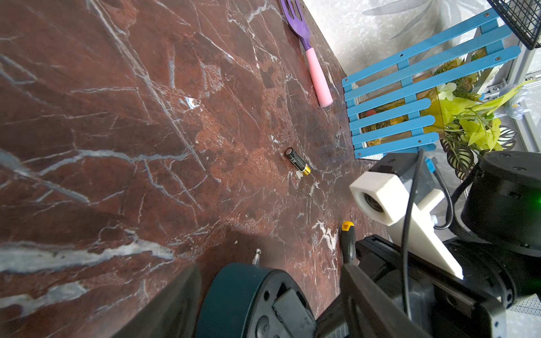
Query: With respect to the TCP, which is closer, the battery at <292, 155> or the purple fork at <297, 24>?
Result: The battery
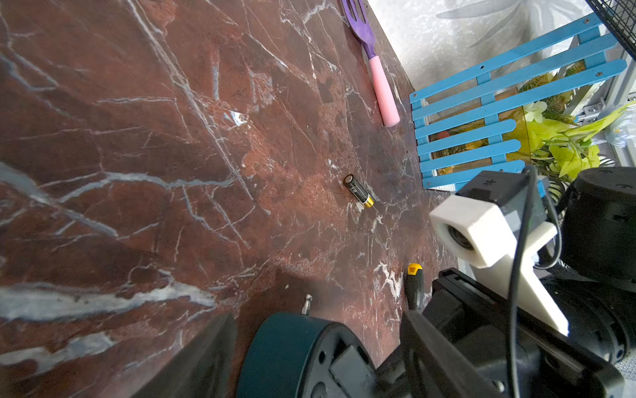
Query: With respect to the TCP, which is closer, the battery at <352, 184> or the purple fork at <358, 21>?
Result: The battery
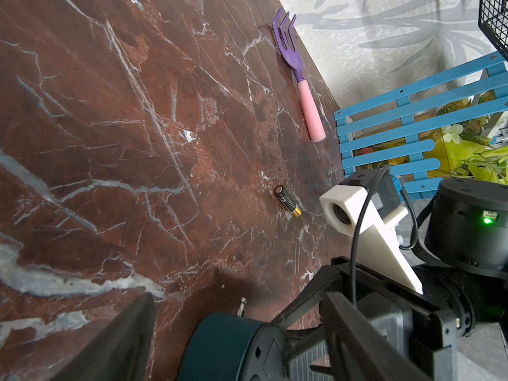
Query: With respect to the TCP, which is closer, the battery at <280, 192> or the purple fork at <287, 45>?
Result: The battery
